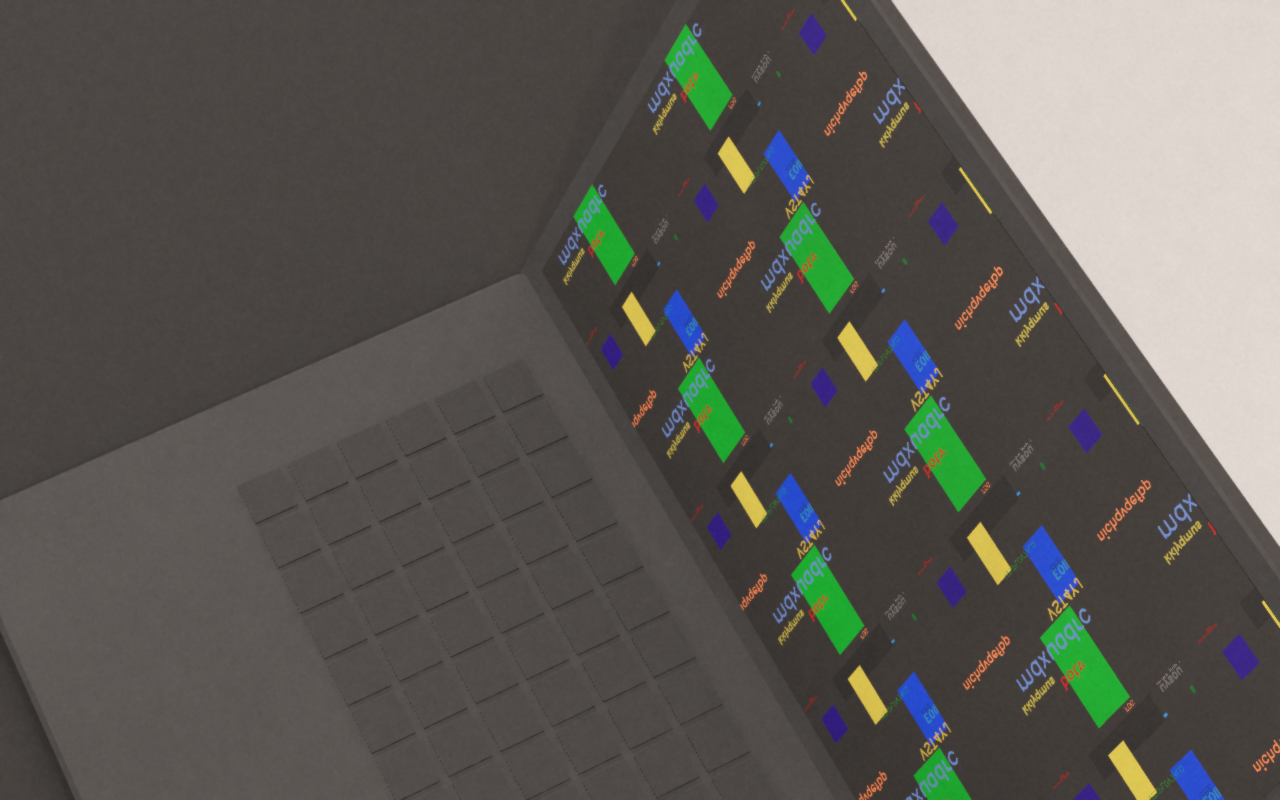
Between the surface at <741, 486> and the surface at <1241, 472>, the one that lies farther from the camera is the surface at <1241, 472>.
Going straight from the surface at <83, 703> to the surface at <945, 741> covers 28.6 cm.
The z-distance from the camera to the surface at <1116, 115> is 176.4 cm.
